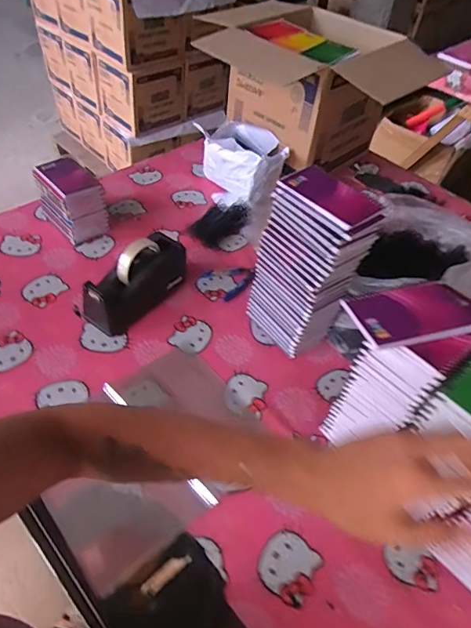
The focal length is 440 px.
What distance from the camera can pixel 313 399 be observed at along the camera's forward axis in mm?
735

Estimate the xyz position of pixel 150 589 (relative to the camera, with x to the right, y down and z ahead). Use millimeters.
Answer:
(-106, 341, 522)

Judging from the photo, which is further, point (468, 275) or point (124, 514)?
point (468, 275)

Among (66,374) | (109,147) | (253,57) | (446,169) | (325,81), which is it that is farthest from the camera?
(109,147)

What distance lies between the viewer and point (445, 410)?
1.445ft

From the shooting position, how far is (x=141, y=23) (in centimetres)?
210.2

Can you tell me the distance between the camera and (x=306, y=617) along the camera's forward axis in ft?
1.710

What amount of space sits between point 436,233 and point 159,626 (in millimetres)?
872

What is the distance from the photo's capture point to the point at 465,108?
7.000 feet

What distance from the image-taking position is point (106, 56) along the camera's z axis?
2230 millimetres

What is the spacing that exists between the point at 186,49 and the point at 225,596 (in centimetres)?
246.2

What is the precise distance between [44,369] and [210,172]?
664 millimetres

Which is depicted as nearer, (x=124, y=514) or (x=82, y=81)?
(x=124, y=514)

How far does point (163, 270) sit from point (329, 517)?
0.571 meters

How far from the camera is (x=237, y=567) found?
55.1 centimetres

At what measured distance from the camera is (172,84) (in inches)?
92.63

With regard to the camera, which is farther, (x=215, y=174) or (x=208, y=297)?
(x=215, y=174)

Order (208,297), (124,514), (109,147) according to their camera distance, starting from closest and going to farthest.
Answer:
(124,514) < (208,297) < (109,147)

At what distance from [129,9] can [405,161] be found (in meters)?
1.528

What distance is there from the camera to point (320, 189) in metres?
0.646

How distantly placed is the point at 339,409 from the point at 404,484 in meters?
0.297

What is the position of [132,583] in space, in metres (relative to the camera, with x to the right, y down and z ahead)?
(-0.128, 0.337, 0.524)

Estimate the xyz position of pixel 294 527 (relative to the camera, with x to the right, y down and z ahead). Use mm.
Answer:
(80, 292, 588)
